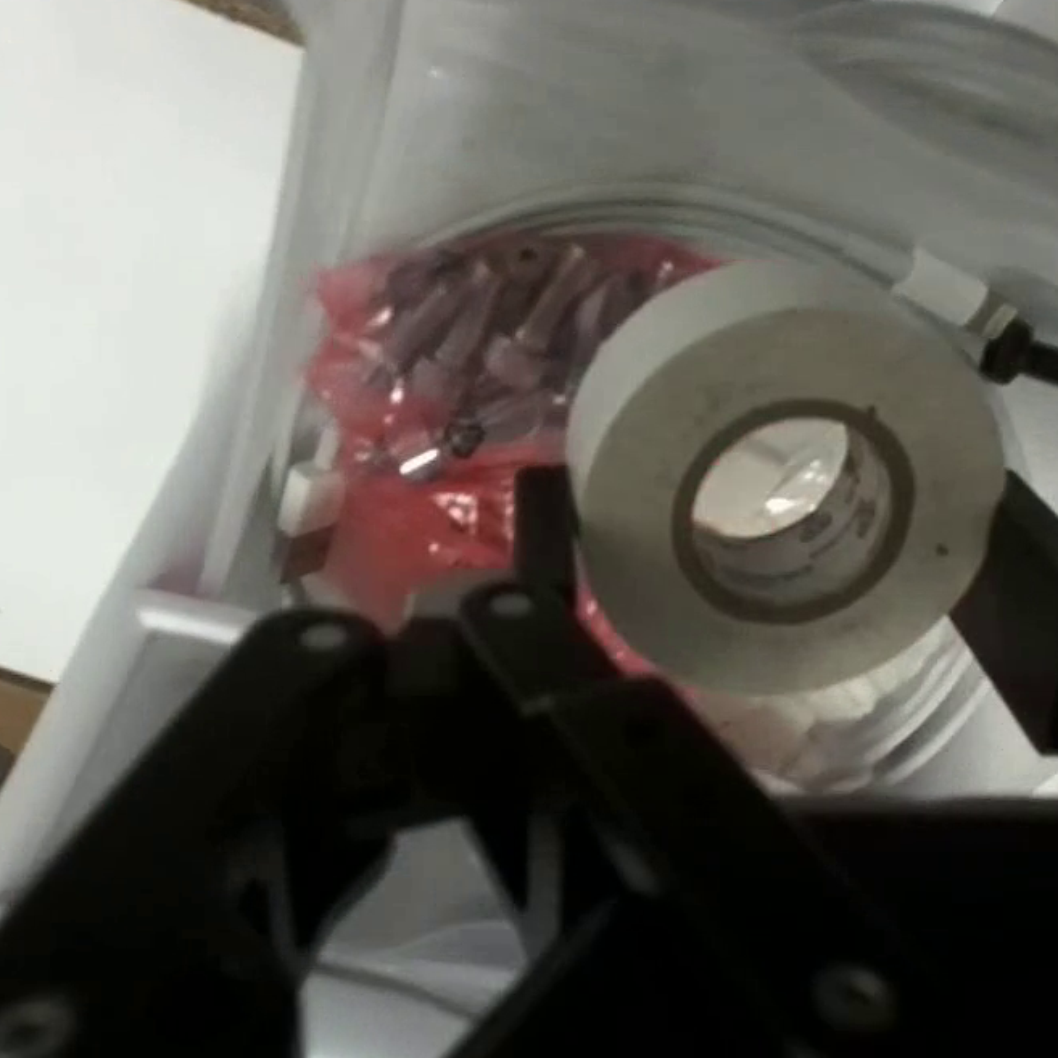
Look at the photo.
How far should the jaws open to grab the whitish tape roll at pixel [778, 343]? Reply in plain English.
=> Around 5.5 cm, I'd say.
